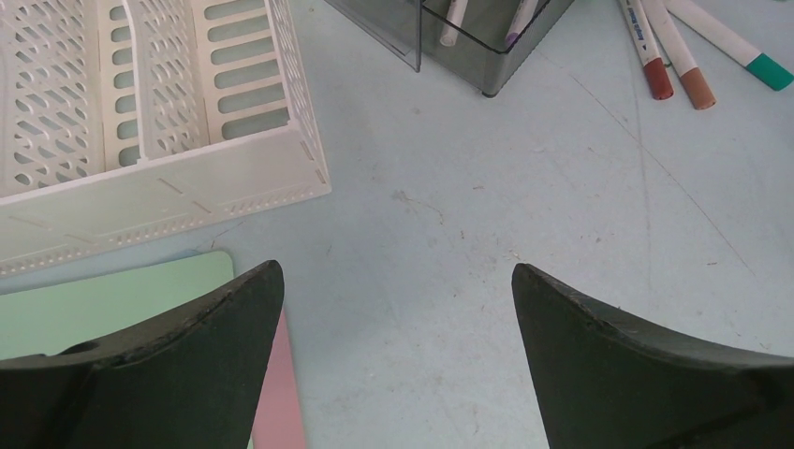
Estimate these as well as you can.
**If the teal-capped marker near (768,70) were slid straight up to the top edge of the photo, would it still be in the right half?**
Yes.

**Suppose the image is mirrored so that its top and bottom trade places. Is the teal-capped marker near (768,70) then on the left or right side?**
Right.

